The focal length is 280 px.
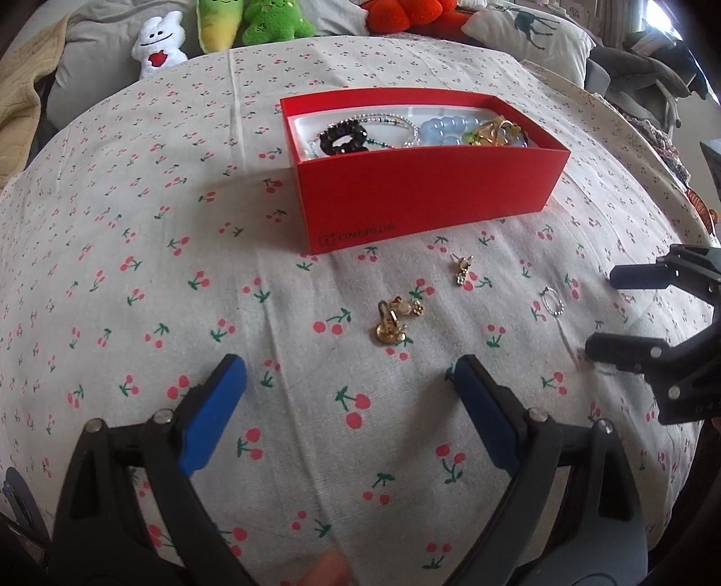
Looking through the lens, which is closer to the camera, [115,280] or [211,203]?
[115,280]

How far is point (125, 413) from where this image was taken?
3.49 inches

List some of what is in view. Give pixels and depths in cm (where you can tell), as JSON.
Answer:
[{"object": "small earring", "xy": [461, 267], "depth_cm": 14.1}, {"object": "red box", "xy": [428, 189], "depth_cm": 13.0}, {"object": "silver ring", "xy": [552, 300]}]

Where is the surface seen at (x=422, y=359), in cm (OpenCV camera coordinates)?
(3.2, 3.3, 11.6)

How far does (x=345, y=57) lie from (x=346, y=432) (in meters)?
0.444

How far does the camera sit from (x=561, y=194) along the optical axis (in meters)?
0.185

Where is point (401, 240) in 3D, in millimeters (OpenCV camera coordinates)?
(29, -24, 151)

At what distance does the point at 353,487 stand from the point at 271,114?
0.287m

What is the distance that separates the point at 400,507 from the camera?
3.01 inches

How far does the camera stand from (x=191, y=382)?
102 millimetres

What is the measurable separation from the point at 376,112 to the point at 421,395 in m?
0.175

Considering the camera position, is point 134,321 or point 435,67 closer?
point 134,321

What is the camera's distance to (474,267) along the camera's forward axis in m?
0.143

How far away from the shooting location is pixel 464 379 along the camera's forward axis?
0.325 ft

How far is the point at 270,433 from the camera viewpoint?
0.094 m

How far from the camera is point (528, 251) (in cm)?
15.1

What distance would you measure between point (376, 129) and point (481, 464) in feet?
0.614

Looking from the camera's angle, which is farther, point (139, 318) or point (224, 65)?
point (224, 65)
